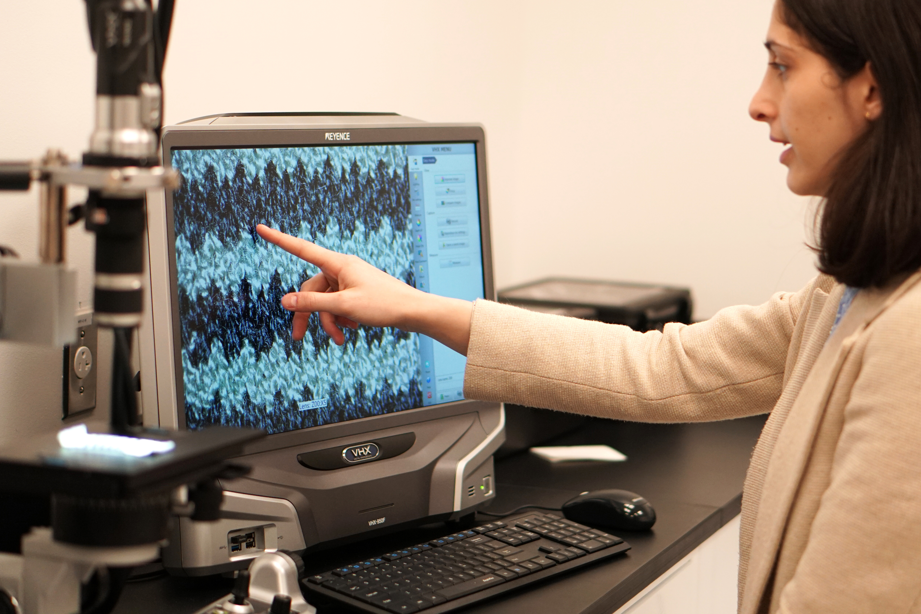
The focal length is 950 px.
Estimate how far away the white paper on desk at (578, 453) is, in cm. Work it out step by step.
Opposite edges: (536, 454), (621, 452)
Physical span: about 15.2 cm
Apparent span = sqrt((621 - 536)^2 + (454 - 452)^2) = 85 px
Depth = focal length * physical span / apparent span = 950 * 15.2 / 85 = 169.9 cm
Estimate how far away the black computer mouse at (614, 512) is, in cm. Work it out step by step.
Opposite edges: (562, 504), (656, 520)
Physical span: about 12.8 cm
Apparent span = sqrt((656 - 562)^2 + (520 - 504)^2) = 95 px
Depth = focal length * physical span / apparent span = 950 * 12.8 / 95 = 128.0 cm
